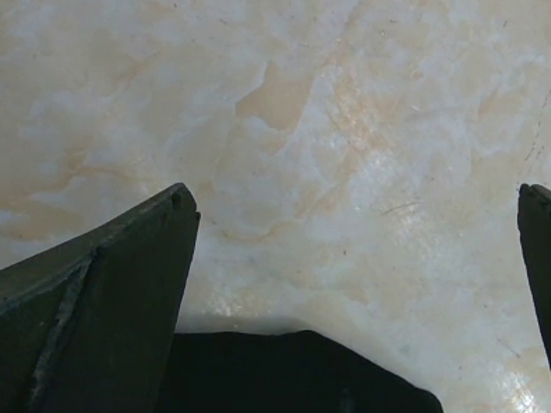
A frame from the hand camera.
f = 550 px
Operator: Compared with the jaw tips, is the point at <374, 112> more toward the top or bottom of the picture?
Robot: top
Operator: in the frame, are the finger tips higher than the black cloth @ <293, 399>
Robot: yes
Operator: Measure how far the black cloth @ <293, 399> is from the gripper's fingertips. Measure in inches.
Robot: approx 5.3 in
